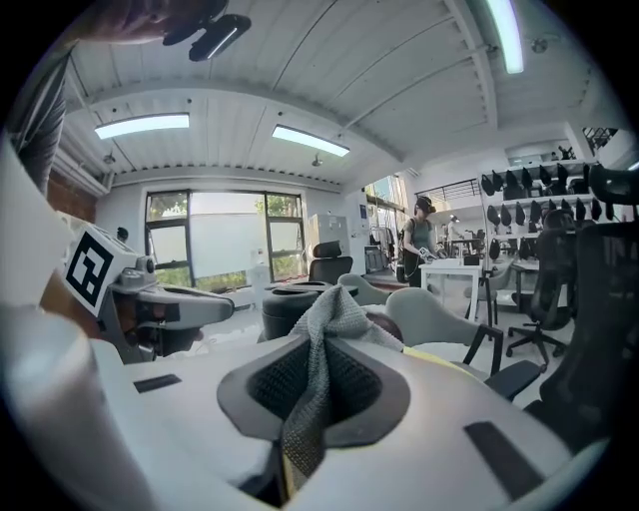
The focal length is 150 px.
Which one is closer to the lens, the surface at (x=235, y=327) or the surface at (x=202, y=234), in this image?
The surface at (x=235, y=327)
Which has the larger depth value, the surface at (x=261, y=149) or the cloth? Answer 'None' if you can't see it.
The surface at (x=261, y=149)
